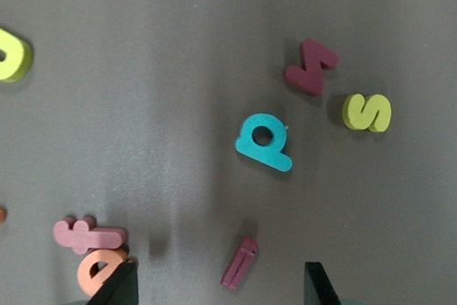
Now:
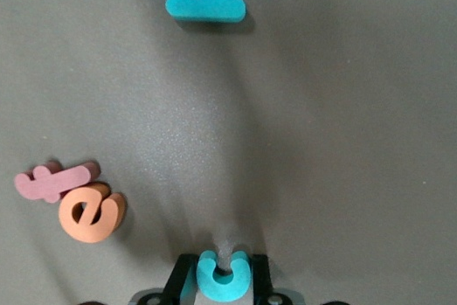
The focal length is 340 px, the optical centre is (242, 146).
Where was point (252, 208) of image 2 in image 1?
out of view
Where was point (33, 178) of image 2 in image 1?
[71, 228]
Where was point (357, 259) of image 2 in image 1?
out of view
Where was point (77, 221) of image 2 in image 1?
[92, 276]
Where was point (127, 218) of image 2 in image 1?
hidden
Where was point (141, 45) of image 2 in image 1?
[203, 158]
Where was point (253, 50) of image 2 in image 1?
[283, 194]
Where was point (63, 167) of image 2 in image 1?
[97, 224]
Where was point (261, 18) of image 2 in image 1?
[297, 175]
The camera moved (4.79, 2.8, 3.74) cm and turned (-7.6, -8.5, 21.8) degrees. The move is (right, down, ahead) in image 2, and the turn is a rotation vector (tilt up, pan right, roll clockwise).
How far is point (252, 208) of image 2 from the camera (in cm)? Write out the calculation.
Same point in image 1: out of view, so can't triangulate
Estimated depth ≈ 15.1 cm
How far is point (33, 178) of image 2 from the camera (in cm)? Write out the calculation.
Same point in image 1: (71, 228)
Lens distortion: small
Corrected for the turn = (71, 228) rotated by (7.6, 8.5, -21.8) degrees = (164, 223)
Shift in x = 164 - 33 = 131 px
Pixels from centre = 164 - 242 = -78 px
Depth = (focal length · move right - pixels from centre · move ahead) / shift = (340 · 4.79 - (-78) · 3.74) / 131 = (1628.6 - (-291.72)) / 131 = 1920.32 / 131 = 14.7 cm
